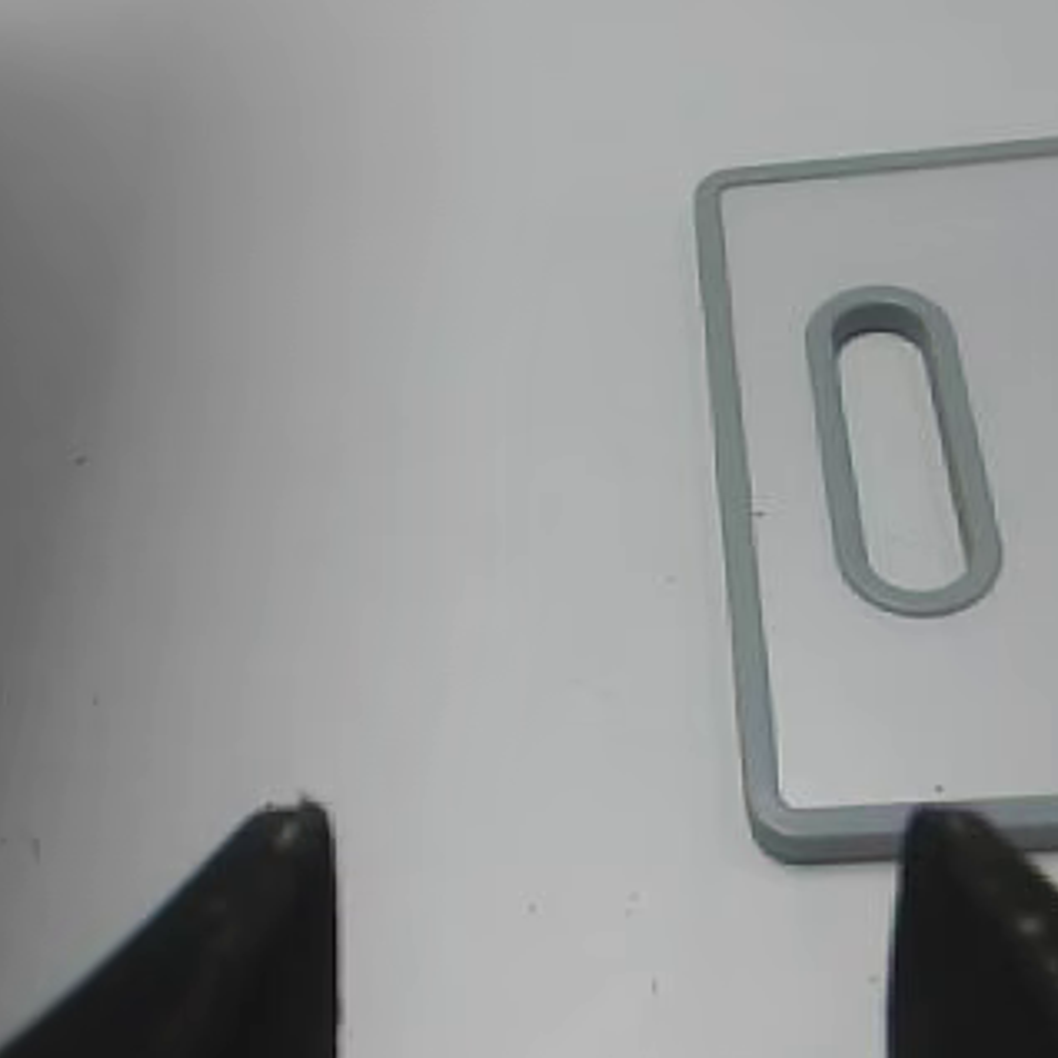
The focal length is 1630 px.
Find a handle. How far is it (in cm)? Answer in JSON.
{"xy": [880, 311], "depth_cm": 45.0}
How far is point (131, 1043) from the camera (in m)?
0.085
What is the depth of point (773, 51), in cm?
53.2
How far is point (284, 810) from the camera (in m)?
0.373
